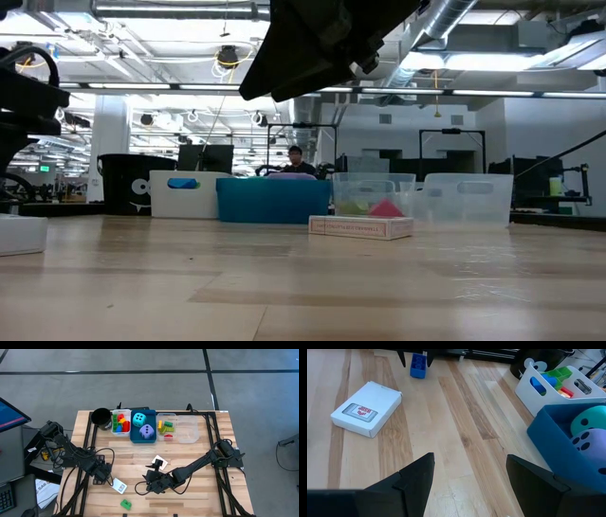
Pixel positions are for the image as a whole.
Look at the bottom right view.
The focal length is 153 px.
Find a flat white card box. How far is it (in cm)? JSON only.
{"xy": [367, 409], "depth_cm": 23.3}
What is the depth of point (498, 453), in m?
0.28
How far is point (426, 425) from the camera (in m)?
0.27
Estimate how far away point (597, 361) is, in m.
3.77
